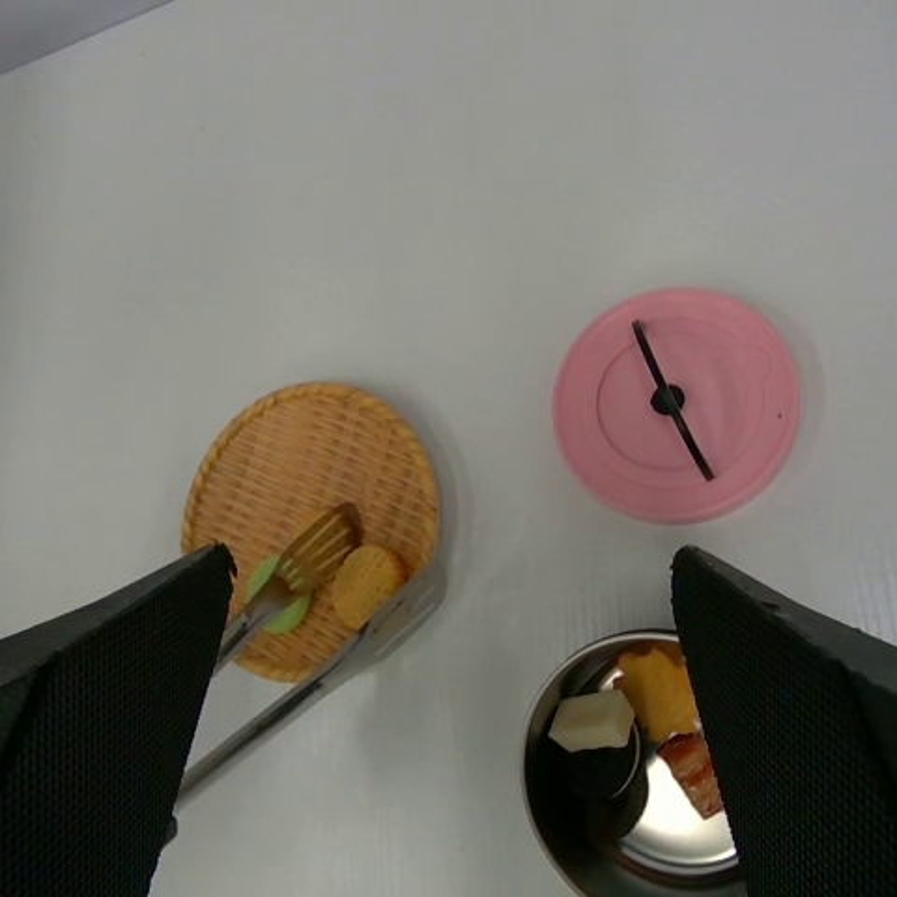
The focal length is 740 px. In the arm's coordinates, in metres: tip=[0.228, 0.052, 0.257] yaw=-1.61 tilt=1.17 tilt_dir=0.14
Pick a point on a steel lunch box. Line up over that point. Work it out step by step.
Steel lunch box: pixel (535, 787)
Where the gripper would land: (636, 612)
Offset right in the picture ≈ -0.043 m
Offset up in the picture ≈ -0.079 m
Picture right, in the arm's axes = (cos(yaw), sin(yaw)) = (cos(-1.61), sin(-1.61)) = (-0.039, -0.999)
Picture up, in the arm's axes = (-sin(yaw), cos(yaw)) = (0.999, -0.039)
Move = offset right · picture right + offset up · picture up = -0.043 · (-0.039, -0.999) + (-0.079) · (0.999, -0.039) = (-0.077, 0.046) m
Goal = tip + move = (0.228, 0.052) + (-0.077, 0.046) = (0.151, 0.098) m
Distance to move = √((-0.077)² + 0.046²) = 0.090 m
Lined up before moving (within 0.02 m)? 0.090 ≥ 0.02, so no
